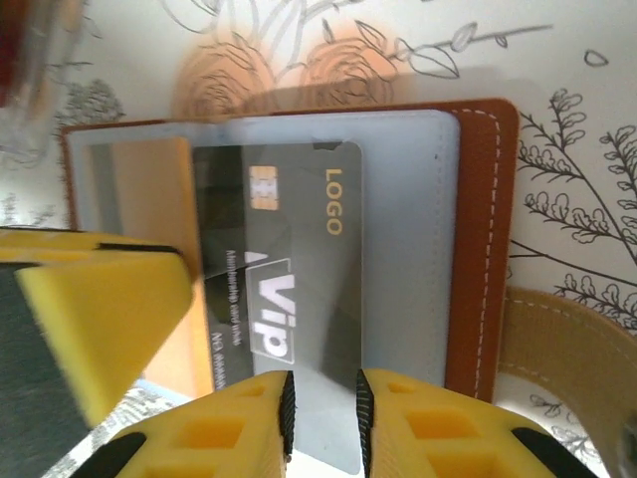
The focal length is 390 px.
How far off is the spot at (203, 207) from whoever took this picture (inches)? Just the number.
4.3
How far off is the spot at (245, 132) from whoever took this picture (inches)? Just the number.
3.9
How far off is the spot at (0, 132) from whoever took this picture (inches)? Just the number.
6.7
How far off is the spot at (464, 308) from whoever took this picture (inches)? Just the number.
3.4
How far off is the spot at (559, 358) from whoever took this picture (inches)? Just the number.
3.3
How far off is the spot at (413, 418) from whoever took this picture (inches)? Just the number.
2.8
